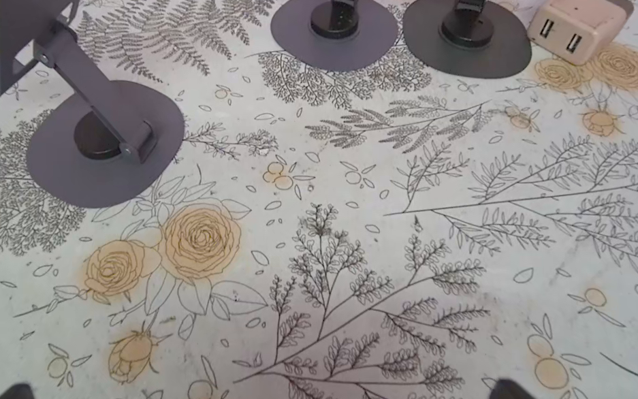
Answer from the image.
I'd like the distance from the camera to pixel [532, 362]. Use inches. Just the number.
8

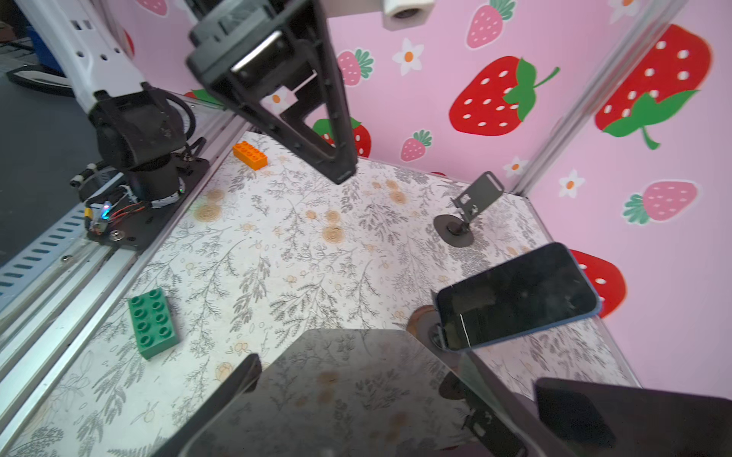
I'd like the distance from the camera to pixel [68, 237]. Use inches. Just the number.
13

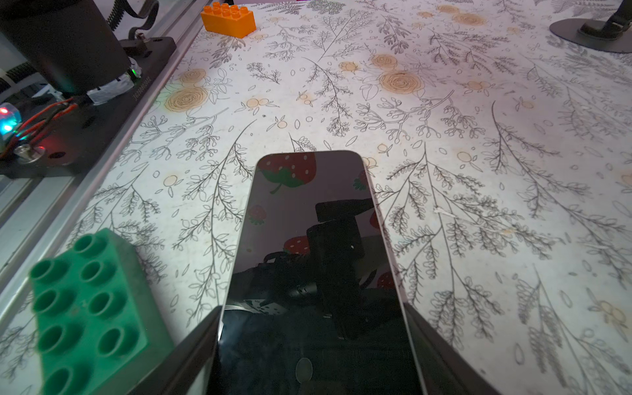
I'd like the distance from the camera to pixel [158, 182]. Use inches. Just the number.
6

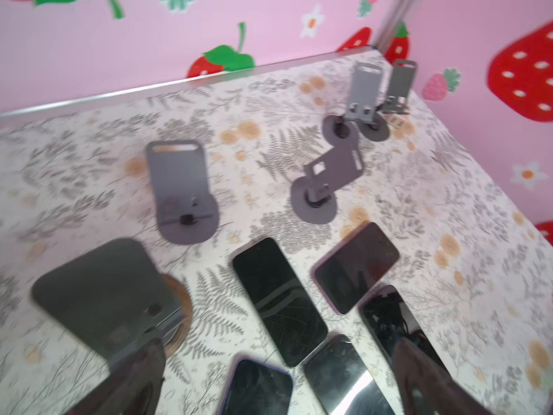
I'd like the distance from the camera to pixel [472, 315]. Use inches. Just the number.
14

